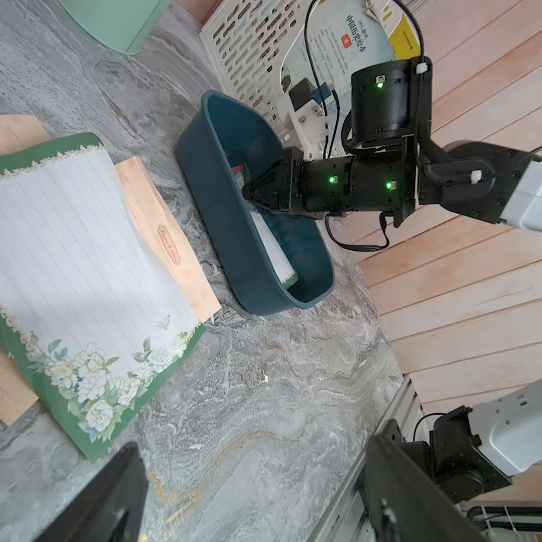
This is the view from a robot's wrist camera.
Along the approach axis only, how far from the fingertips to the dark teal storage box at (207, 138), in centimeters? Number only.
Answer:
26.0
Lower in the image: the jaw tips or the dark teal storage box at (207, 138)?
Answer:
the jaw tips
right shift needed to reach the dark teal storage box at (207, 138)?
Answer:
no
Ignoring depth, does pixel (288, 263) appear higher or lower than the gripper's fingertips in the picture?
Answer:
higher
